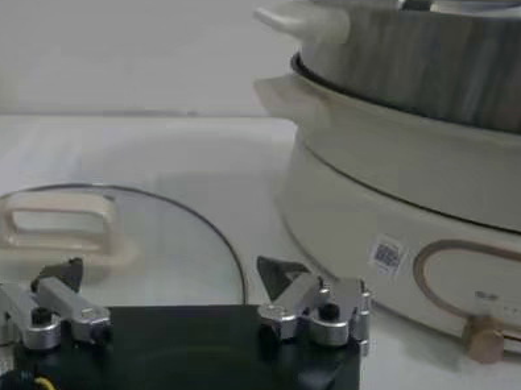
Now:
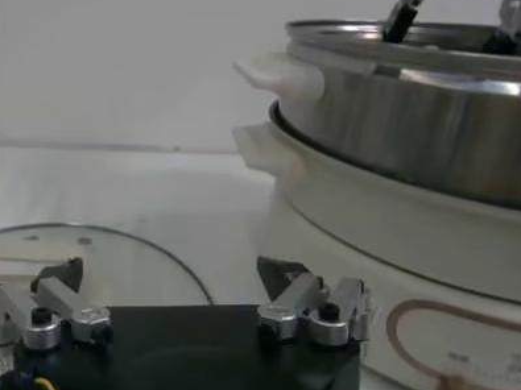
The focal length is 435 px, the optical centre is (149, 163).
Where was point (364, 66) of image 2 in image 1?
[392, 2]
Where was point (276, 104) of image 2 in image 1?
[297, 56]
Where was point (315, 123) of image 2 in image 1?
[340, 65]
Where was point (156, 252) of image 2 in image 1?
[177, 209]
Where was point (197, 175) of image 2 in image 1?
[214, 138]
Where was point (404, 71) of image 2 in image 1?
[435, 3]
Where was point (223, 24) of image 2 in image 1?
out of view
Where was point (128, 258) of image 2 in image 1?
[150, 215]
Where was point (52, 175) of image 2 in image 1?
[70, 140]
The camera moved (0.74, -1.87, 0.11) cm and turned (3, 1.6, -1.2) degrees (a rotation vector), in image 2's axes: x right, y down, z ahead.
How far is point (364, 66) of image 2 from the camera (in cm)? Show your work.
In image 1: (392, 2)
Lens distortion: small
With the camera's turn undone = (392, 2) rotated by (-3, -1.6, 1.2) degrees = (375, 34)
Shift in y = 34 − 66 = -32 px
Pixels from centre = 34 − 163 = -129 px
Depth = (focal length × move down − pixels from centre × move ahead) ÷ shift = (435 × (-1.87) − (-129) × 0.11) ÷ (-32) = (-813.45 − (-14.19)) ÷ (-32) = -799.26 ÷ (-32) = 25.0 cm
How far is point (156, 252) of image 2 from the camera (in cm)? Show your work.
In image 1: (177, 209)
Lens distortion: small
With the camera's turn undone = (177, 209) rotated by (-3, -1.6, 1.2) degrees = (164, 233)
Shift in y = 233 − 252 = -19 px
Pixels from centre = 233 − 163 = 70 px
Depth = (focal length × move down − pixels from centre × move ahead) ÷ shift = (435 × (-1.87) − 70 × 0.11) ÷ (-19) = (-813.45 − 7.7) ÷ (-19) = -821.15 ÷ (-19) = 43.2 cm
